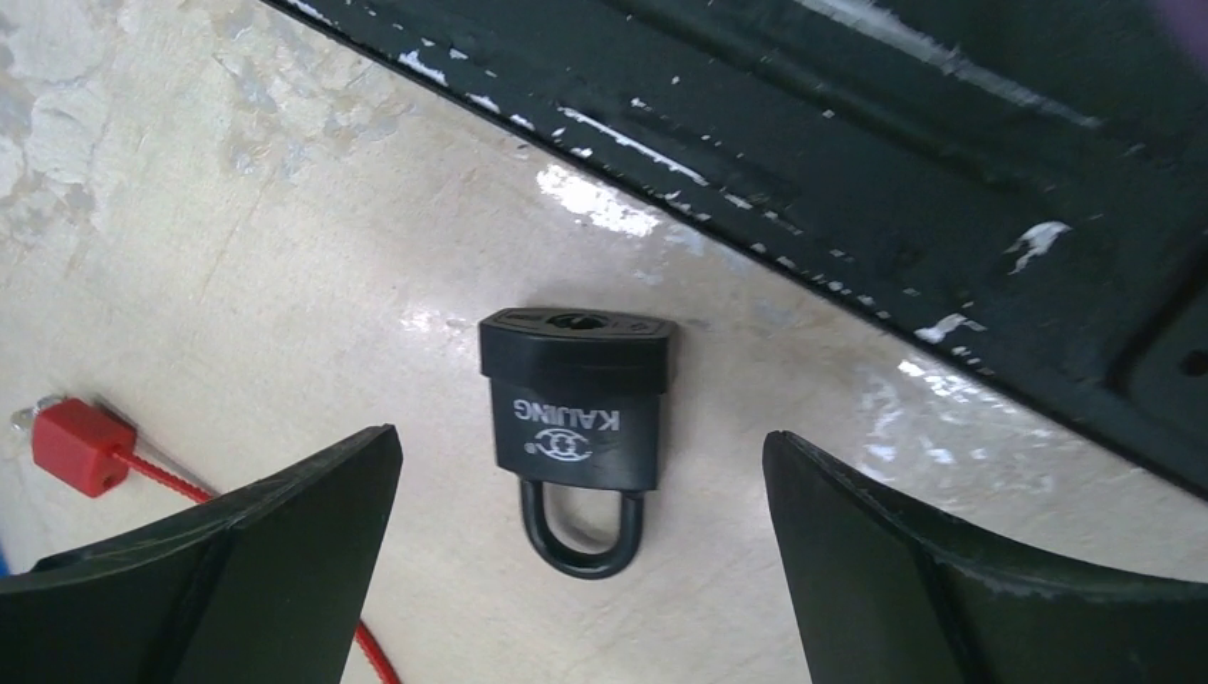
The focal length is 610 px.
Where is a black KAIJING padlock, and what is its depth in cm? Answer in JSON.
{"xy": [576, 364], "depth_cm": 16.6}
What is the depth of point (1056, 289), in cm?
15.1
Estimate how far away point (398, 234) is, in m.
0.206
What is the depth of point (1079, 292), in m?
0.149
